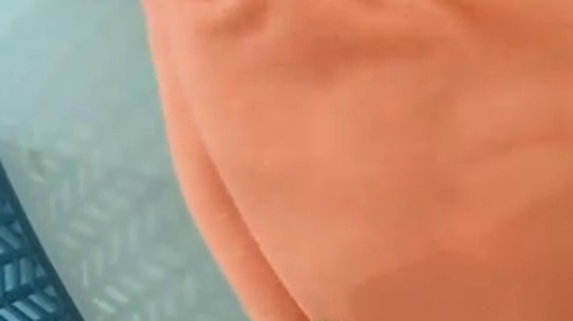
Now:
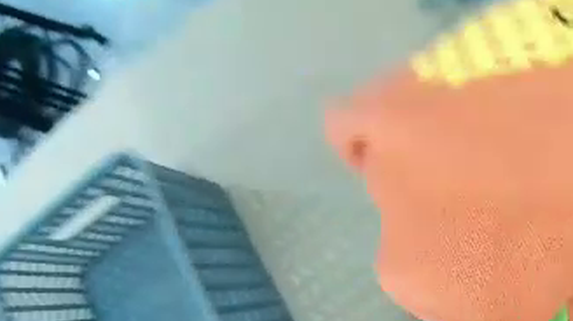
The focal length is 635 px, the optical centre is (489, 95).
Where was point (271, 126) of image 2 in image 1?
[46, 34]
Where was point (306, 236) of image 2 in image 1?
[111, 235]
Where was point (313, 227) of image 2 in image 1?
[120, 221]
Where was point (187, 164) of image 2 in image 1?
out of view
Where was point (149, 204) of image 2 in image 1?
out of view
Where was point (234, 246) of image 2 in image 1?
out of view
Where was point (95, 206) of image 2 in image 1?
out of view
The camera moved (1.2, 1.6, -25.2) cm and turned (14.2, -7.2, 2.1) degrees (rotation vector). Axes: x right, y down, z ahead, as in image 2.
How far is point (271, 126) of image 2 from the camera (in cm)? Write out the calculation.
Match in image 1: (46, 34)
Lens distortion: too large to triangulate
Estimated depth ≈ 51.6 cm
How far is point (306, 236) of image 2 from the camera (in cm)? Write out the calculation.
Match in image 1: (111, 235)
Lens distortion: too large to triangulate
Estimated depth ≈ 49.5 cm
